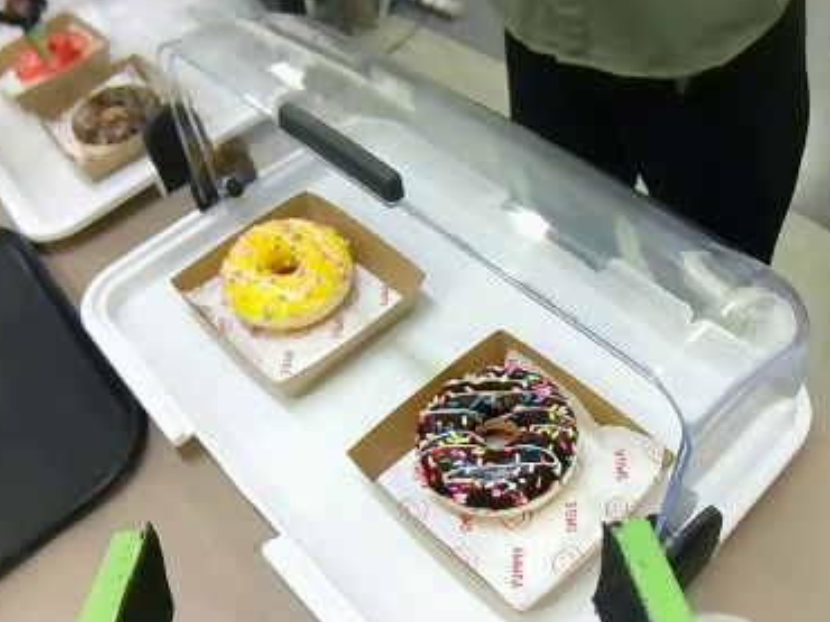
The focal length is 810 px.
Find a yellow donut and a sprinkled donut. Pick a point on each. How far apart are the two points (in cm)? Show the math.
Yellow donut: pixel (286, 270), depth: about 58.0 cm
Sprinkled donut: pixel (510, 403), depth: about 46.3 cm
Offset across the image: about 17.0 cm
Depth offset = 58.0 - 46.3 = 11.7 cm
Straight-line distance = sqrt(offset across the image^2 + depth offset^2) = sqrt(17.0^2 + 11.7^2) = 20.6 cm
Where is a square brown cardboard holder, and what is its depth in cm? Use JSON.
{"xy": [371, 248], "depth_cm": 59.0}
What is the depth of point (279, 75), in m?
0.495
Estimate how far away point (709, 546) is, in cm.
39.7
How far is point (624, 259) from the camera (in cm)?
36.0
